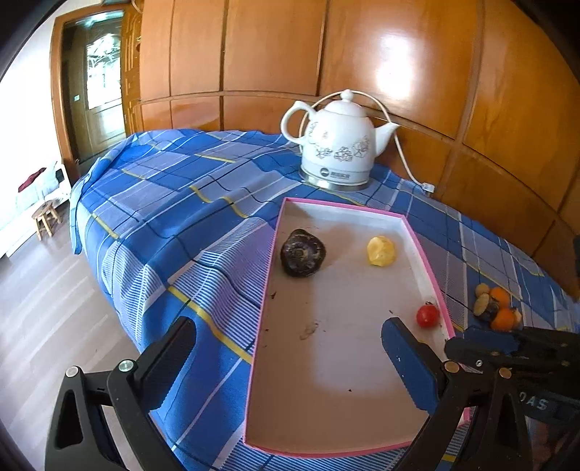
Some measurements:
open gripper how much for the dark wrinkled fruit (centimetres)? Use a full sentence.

The estimated width of the dark wrinkled fruit is 4.6 centimeters.

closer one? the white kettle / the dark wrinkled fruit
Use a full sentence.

Between the white kettle and the dark wrinkled fruit, the one that comes first in depth is the dark wrinkled fruit.

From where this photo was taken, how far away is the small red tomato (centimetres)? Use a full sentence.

The camera is separated from the small red tomato by 19.2 centimeters.

